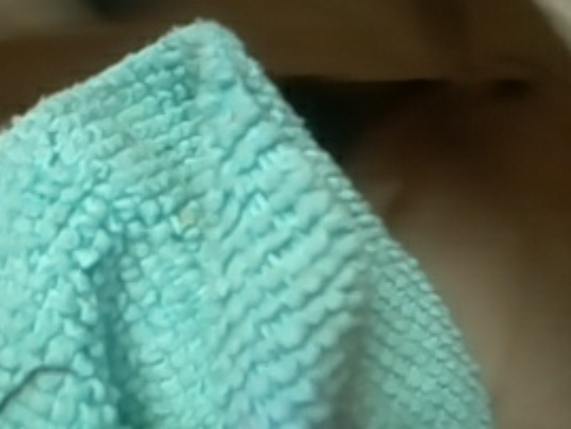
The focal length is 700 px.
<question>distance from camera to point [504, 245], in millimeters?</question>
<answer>Looks like 169 mm.</answer>
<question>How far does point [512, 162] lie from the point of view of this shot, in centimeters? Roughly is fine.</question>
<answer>It's about 17 cm away.</answer>
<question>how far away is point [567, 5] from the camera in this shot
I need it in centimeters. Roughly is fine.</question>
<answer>Its depth is about 7 cm.</answer>
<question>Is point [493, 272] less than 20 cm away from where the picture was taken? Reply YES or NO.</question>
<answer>YES.</answer>
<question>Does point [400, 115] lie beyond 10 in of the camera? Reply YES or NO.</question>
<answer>NO.</answer>
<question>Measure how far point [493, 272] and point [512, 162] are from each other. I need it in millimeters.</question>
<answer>Just about 26 mm.</answer>
